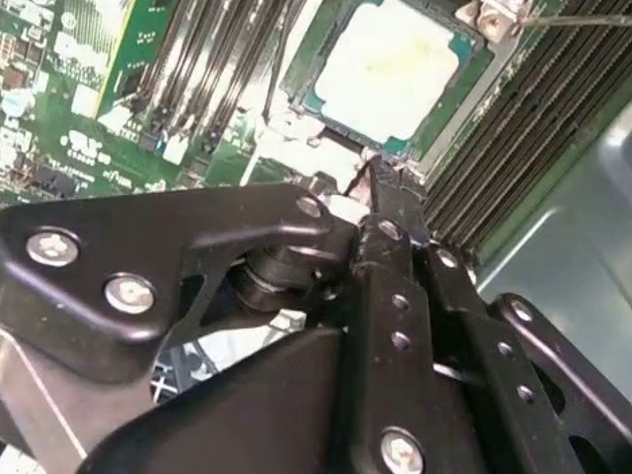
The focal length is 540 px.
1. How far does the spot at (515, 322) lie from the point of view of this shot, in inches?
4.4 in
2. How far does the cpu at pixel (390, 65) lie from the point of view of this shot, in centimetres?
19.2 cm
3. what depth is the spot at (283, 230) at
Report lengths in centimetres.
10.5 cm
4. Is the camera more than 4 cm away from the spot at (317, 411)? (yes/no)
yes
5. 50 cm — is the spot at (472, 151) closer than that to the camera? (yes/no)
yes
